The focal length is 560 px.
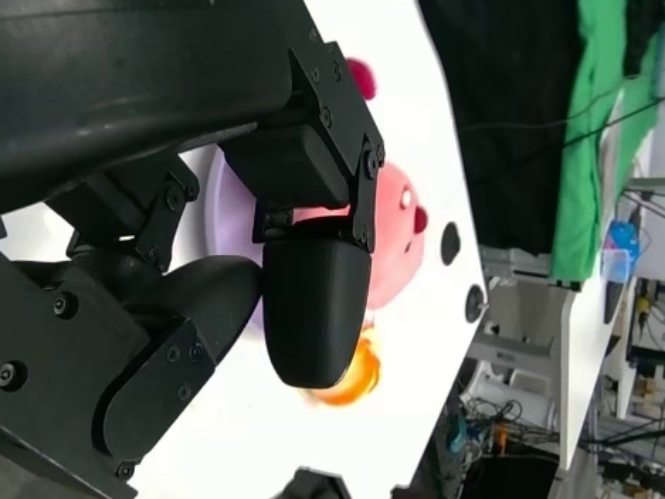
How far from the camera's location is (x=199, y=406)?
38.7 centimetres

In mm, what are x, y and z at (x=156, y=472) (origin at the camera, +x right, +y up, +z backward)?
(-116, -147, -360)

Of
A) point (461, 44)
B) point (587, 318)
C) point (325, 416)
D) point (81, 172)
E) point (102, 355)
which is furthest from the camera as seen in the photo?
point (587, 318)

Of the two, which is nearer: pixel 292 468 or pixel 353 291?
pixel 353 291

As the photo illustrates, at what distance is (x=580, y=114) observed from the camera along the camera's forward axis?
0.926 m

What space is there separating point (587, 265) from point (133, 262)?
1.090 m

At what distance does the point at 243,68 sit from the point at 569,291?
120.3cm

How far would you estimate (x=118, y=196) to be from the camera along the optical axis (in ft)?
0.378

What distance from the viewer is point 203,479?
40.0 cm

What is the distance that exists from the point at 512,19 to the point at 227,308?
87.4 centimetres

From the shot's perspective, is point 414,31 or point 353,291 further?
point 414,31

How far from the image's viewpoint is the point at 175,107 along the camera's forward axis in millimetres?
72

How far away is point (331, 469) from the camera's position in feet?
1.796

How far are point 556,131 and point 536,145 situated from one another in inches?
1.50

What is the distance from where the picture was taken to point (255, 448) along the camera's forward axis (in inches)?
17.54

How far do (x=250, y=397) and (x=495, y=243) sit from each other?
2.610 feet

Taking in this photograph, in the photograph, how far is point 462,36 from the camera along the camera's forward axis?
0.882 meters

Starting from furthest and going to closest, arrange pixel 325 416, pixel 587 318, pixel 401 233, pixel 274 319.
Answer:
pixel 587 318, pixel 325 416, pixel 401 233, pixel 274 319

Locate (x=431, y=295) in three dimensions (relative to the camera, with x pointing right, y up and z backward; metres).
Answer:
(0.122, -0.057, -0.705)

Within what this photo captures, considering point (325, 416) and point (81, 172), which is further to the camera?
point (325, 416)

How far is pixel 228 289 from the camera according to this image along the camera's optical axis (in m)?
0.123

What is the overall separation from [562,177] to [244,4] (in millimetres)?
991

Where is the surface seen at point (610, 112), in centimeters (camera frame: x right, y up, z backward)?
(50.2, 24.8, -104.3)
